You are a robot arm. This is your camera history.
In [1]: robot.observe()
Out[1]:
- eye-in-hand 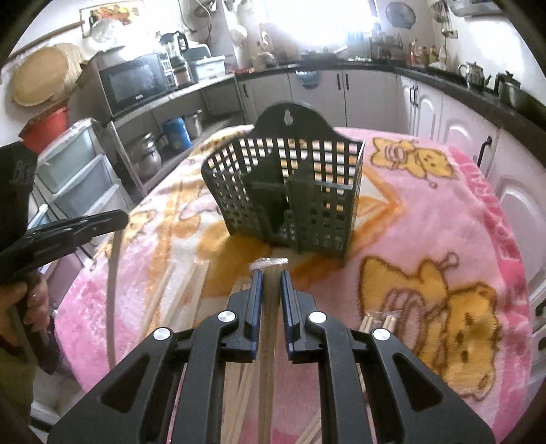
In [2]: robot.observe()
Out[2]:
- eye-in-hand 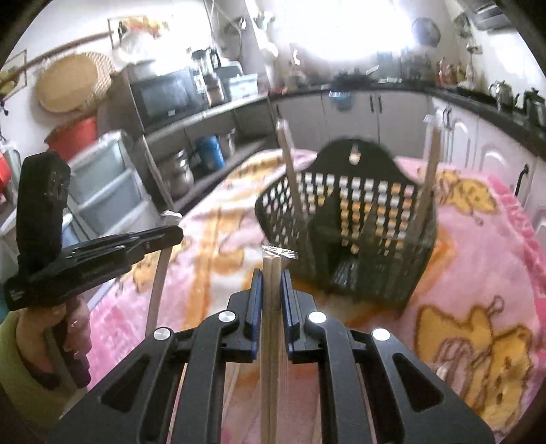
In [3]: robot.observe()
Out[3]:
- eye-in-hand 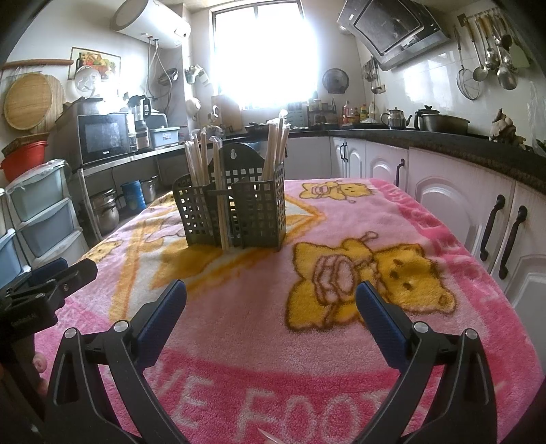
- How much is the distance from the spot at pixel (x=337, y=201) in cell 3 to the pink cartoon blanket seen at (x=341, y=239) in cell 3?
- 18.5 cm
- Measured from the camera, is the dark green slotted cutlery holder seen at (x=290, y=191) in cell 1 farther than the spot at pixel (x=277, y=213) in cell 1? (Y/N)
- N
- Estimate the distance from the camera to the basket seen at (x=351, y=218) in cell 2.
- 24.4 cm
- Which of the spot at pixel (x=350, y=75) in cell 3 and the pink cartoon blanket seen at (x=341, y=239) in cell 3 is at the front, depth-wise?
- the pink cartoon blanket seen at (x=341, y=239) in cell 3
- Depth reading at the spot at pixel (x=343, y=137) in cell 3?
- 125.6 cm
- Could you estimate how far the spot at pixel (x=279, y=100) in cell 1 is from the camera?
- 148.6 cm
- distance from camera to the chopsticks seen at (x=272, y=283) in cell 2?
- 11.1 cm
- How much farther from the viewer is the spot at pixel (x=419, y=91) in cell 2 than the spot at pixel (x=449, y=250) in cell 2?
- 74.6 cm
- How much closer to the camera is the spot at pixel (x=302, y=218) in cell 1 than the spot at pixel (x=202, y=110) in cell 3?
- 181.0 cm
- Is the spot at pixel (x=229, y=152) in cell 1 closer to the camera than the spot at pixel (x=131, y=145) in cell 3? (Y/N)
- Y
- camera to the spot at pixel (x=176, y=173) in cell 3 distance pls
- 182.3 cm
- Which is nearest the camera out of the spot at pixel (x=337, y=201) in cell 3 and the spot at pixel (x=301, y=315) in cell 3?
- the spot at pixel (x=301, y=315) in cell 3
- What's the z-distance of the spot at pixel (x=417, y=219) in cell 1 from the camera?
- 25.5 cm
